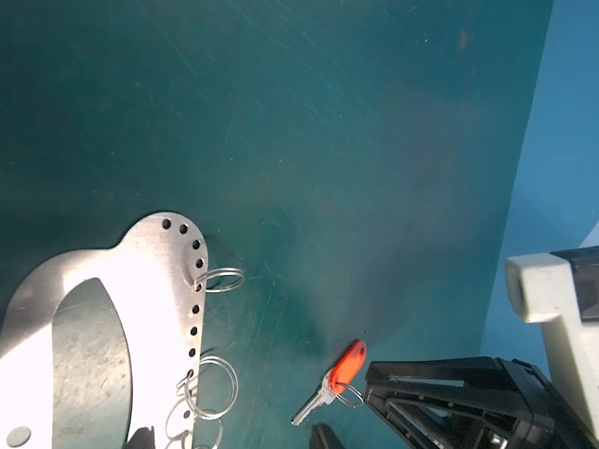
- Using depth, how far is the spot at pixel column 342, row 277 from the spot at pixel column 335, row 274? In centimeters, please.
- 1.0 cm
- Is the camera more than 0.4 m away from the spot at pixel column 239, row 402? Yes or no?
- No
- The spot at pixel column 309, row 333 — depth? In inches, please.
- 8.8 in
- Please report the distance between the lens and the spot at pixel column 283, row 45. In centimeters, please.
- 16.9 cm
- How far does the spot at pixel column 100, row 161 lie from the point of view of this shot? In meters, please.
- 0.107 m
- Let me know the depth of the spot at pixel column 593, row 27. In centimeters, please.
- 54.9 cm
